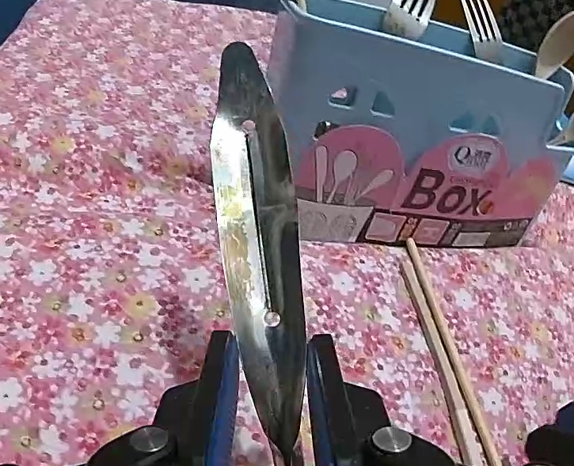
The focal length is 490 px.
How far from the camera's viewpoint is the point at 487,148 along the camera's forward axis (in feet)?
0.750

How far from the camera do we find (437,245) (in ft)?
0.904

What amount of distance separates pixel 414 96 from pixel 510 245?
14.6cm

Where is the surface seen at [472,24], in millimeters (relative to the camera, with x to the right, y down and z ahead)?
(111, -124, 256)

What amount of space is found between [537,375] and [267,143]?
0.185 m

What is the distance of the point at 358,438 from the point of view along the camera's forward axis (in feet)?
0.275

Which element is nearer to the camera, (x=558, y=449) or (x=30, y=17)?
(x=558, y=449)

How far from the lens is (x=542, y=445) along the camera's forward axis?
15.8 centimetres

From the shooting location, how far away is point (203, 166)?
280mm

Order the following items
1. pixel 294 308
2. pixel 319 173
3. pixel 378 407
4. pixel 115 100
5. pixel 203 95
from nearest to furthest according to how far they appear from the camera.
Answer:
pixel 378 407
pixel 294 308
pixel 319 173
pixel 115 100
pixel 203 95

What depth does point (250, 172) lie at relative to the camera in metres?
0.132

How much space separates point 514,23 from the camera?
126.6 cm

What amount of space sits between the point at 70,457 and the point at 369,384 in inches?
4.79

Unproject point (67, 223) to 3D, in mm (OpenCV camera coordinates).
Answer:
(-105, -4, 218)

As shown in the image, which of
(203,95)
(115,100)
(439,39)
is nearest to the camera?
(439,39)

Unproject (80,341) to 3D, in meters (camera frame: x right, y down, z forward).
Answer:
(-0.082, 0.043, 0.178)

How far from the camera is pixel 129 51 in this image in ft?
1.186

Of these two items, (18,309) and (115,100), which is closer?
(18,309)

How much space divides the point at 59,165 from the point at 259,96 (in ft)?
0.535

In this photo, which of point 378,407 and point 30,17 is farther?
point 30,17

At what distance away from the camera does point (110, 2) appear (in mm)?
424

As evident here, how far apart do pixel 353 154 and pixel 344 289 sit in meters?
0.064
